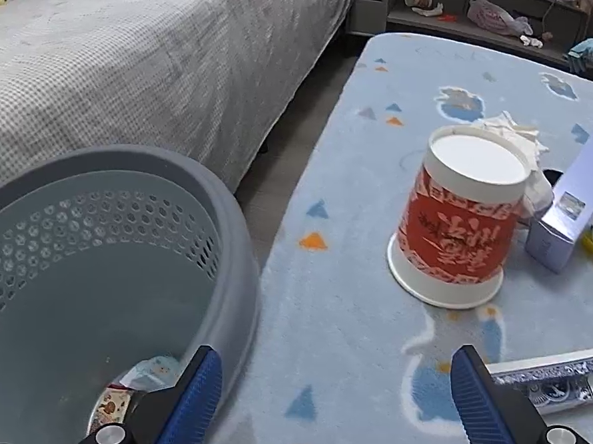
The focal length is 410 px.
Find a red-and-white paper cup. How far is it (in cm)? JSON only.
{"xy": [450, 245], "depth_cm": 19.7}
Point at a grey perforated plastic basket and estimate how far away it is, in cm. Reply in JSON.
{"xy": [106, 260], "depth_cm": 32.5}
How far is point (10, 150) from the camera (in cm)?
27.7
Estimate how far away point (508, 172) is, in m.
0.18
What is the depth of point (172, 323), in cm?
38.4
